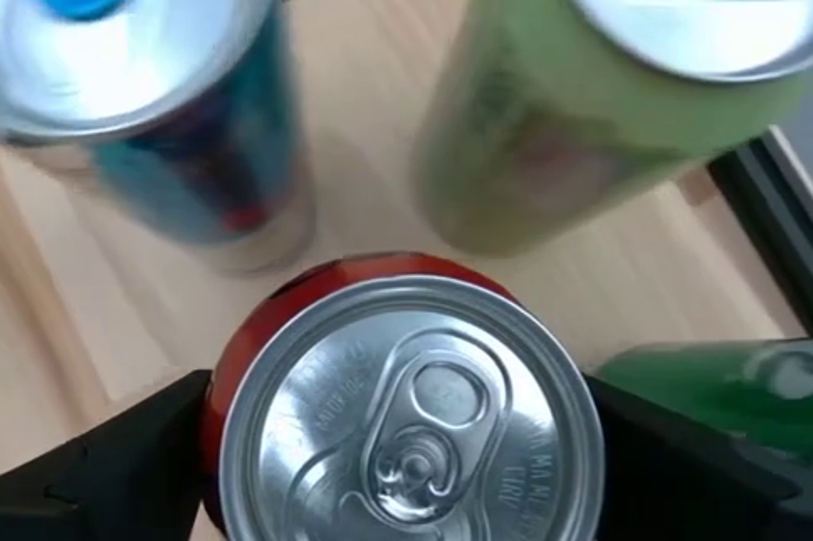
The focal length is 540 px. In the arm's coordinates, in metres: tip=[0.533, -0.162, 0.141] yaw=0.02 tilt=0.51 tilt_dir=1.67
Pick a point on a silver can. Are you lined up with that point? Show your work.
Silver can: at (412, 451)
Spot straight below the gripper: (394, 386)
Gap right in the picture ≈ 0.001 m
Gap up in the picture ≈ -0.009 m
Picture right, in the arm's axes = (cos(yaw), sin(yaw)) = (cos(0.02), sin(0.02)) = (1.000, 0.020)
Picture up, in the arm's axes = (-sin(yaw), cos(yaw)) = (-0.020, 1.000)
Move = gap right × picture right + gap up × picture up = 0.001 × (1.000, 0.020) + (-0.009) × (-0.020, 1.000) = (0.001, -0.009) m
Goal = tip + move = (0.533, -0.162) + (0.001, -0.009) = (0.534, -0.171) m
Length of the move = √(0.001² + (-0.009)²) = 0.009 m
Lined up (within 0.02 m)? 0.009 < 0.02, so yes
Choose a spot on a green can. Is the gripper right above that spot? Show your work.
Green can: at (781, 392)
Spot straight below the gripper: (394, 386)
Gap right in the picture ≈ 0.080 m
Gap up in the picture ≈ -0.002 m
Picture right, in the arm's axes = (cos(yaw), sin(yaw)) = (cos(0.02), sin(0.02)) = (1.000, 0.020)
Picture up, in the arm's axes = (-sin(yaw), cos(yaw)) = (-0.020, 1.000)
Move = gap right × picture right + gap up × picture up = 0.080 × (1.000, 0.020) + (-0.002) × (-0.020, 1.000) = (0.080, 0.000) m
Goal = tip + move = (0.533, -0.162) + (0.080, 0.000) = (0.613, -0.162) m
Length of the move = √(0.080² + 0.000²) = 0.080 m
Lined up (within 0.02 m)? 0.080 ≥ 0.02, so no
